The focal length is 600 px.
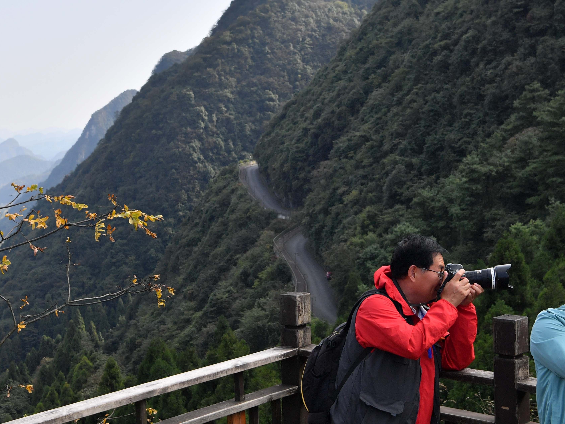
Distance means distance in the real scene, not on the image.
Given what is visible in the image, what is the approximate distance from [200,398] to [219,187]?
3792 centimetres

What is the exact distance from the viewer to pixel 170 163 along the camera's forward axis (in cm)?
7017

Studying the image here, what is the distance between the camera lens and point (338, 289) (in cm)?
2573

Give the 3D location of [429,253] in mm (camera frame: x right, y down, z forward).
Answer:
(555, 154, 2264)

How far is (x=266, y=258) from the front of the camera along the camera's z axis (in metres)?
33.6

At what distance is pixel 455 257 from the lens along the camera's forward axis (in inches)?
847

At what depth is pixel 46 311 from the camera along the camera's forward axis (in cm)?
495

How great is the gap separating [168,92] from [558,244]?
71418 mm

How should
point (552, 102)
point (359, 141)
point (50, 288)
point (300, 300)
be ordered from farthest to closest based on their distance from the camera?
point (50, 288) > point (359, 141) > point (552, 102) > point (300, 300)

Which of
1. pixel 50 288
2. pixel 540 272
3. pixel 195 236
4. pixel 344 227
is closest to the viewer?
pixel 540 272

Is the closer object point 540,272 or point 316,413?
point 316,413

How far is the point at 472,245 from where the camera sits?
21788 mm

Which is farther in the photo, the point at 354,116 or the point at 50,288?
the point at 50,288

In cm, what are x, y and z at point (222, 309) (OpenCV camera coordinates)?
(-309, 505, 3191)

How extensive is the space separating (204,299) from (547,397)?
3529 cm

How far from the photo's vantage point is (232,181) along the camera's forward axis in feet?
170

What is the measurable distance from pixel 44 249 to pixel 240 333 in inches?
818

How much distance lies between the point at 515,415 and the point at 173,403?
1247cm

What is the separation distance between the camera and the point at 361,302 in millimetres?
2262

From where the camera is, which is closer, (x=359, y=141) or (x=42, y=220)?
(x=42, y=220)

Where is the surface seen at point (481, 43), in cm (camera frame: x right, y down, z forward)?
(1014, -858, 3002)

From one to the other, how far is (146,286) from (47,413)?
3156 mm

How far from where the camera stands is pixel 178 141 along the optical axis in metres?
72.3
